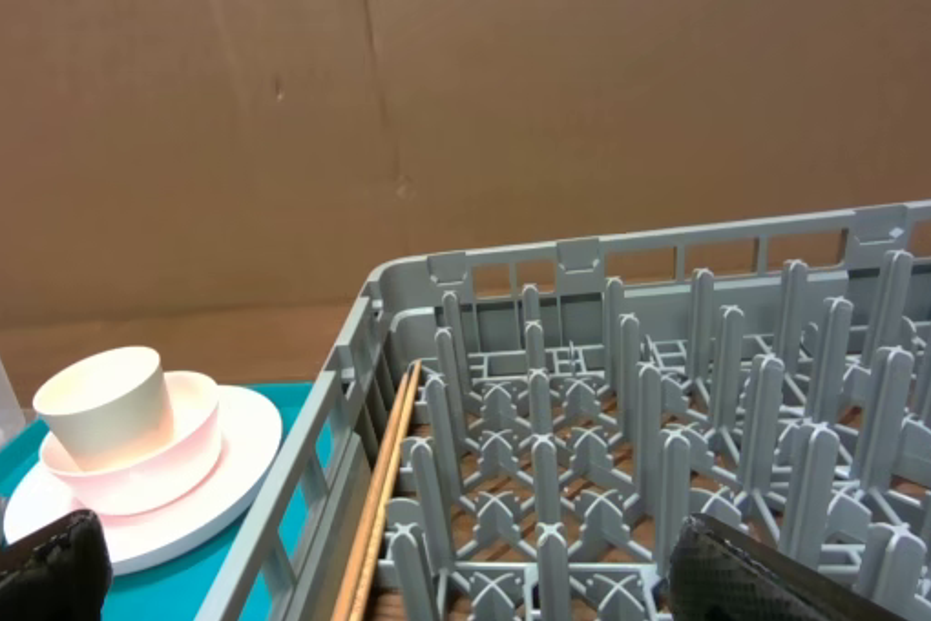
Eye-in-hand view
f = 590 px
Holding the camera still, in which sideways direction must the pale pink dish at (126, 490) be moved to be centred in the image?
=> right
The spot occupied by the cup at (103, 402) is where the pale pink dish at (126, 490) needs to end up; what move in the camera's left/right, up/down and forward/back directions gets it there? Answer in cm. Positive means right and down and forward.
=> (-0.6, -5.7, -1.9)
